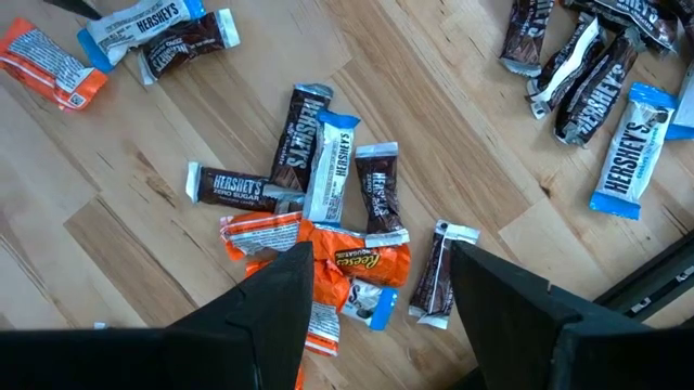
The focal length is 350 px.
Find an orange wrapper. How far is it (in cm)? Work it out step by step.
Location: (47, 69)
Edges: (32, 89), (61, 48)
Apparent span = sqrt((61 - 32)^2 + (89 - 48)^2) = 50 px
Actual span: about 3.6 cm
Depth = focal length * actual span / apparent span = 350 * 3.6 / 50 = 25.2 cm
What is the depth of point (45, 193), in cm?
27.6
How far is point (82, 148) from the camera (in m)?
0.272
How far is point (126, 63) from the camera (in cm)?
26.6
